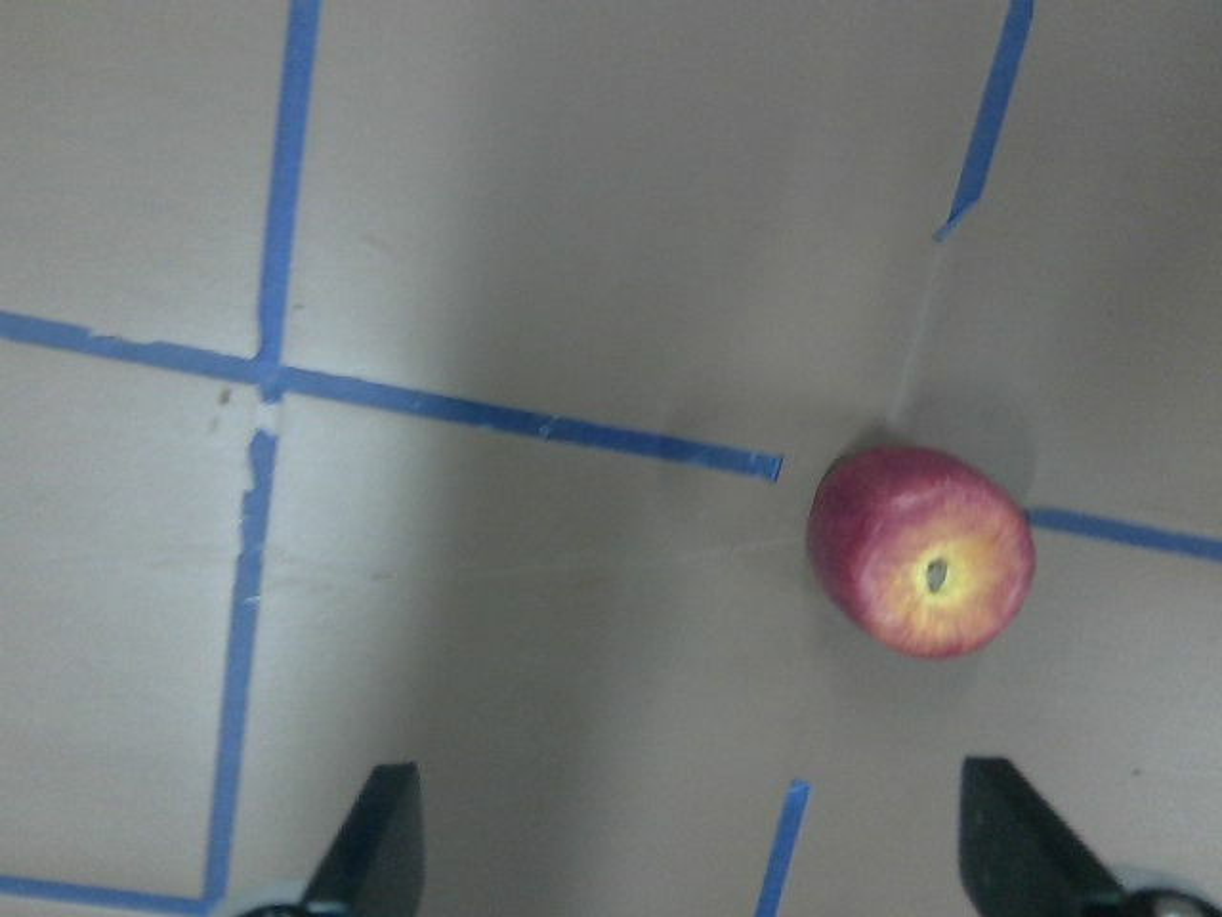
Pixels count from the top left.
the apple at pixel (923,553) z distance from camera: 29.8cm
breadth of the apple at pixel (923,553): 8.2cm
